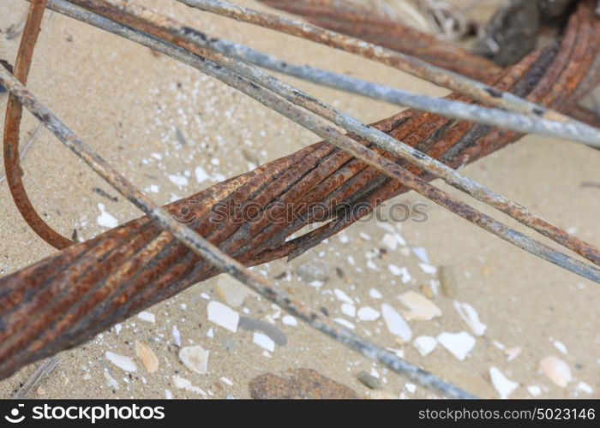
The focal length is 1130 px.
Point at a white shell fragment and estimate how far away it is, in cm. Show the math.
Location: (418, 306)
Opposite edges: (398, 297), (440, 316)
Apparent size = √((440 - 398)² + (316 - 297)²) = 46 px
Actual size ≈ 2.0 cm
Distance = focal length · actual size / apparent size = 1130 · 2.0 / 46 = 49.1 cm
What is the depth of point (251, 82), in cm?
37.4
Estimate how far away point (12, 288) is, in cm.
31.2
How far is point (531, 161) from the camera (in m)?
0.598
